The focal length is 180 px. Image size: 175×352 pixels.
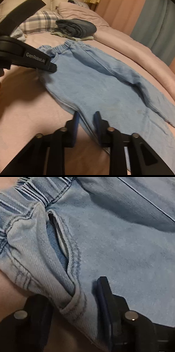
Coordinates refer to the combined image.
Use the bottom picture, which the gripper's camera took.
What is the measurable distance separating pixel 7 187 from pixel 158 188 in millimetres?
182

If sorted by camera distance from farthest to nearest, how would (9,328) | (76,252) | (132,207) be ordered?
(132,207), (76,252), (9,328)

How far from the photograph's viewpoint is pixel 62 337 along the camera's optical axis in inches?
4.20

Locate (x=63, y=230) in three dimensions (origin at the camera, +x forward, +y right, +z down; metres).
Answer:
(0.131, -0.019, -0.025)

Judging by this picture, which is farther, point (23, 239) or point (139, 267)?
point (139, 267)

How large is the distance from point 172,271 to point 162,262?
0.01 m

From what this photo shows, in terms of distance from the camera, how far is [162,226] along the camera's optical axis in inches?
7.11

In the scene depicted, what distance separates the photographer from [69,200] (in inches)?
5.91

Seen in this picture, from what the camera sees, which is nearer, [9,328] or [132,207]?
[9,328]

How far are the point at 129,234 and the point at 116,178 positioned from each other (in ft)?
0.18

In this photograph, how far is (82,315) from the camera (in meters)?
0.10

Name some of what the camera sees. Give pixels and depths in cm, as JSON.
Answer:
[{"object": "elastic waistband", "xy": [32, 179], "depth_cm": 13.0}]

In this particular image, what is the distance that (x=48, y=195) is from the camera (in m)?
0.14

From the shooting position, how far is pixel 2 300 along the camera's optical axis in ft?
0.34

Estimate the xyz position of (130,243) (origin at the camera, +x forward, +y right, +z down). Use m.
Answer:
(0.156, 0.039, -0.018)

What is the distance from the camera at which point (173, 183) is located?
22.6 cm

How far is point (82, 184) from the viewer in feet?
0.48

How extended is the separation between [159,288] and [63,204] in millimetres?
113
